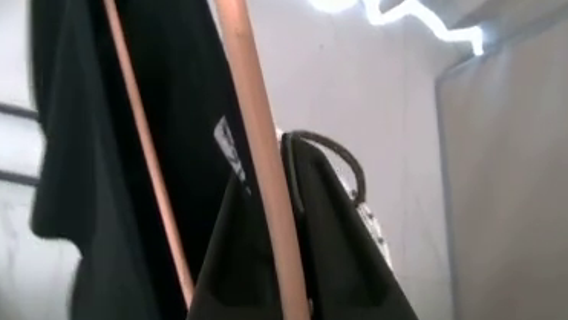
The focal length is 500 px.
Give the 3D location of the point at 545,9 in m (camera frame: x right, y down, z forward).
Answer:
(0.661, -0.382, 1.324)

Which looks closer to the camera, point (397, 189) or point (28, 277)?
point (28, 277)

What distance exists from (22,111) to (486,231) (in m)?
1.158

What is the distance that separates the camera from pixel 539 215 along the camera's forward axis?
3.952 feet

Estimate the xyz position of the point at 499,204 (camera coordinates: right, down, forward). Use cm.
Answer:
(54.0, 11.2, 130.3)

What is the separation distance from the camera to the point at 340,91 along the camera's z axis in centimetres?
139.5

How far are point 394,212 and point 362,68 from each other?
1.362 ft

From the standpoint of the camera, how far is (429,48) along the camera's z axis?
61.26 inches

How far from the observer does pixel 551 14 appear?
129.7cm

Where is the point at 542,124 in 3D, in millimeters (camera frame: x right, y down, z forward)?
(617, -85, 1250)

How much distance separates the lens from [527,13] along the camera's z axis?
136.5 centimetres

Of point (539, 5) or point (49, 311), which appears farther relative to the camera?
point (539, 5)

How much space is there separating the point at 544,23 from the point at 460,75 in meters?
0.262

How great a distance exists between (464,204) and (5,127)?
116.4cm

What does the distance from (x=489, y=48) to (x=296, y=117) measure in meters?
0.591

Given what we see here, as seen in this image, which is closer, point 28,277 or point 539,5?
point 28,277

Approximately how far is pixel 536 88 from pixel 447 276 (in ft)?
1.790

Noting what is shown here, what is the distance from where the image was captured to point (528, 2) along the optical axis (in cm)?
136.3

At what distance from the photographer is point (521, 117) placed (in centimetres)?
130.4

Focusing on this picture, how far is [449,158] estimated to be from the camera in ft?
4.851

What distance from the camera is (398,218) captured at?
4.557ft
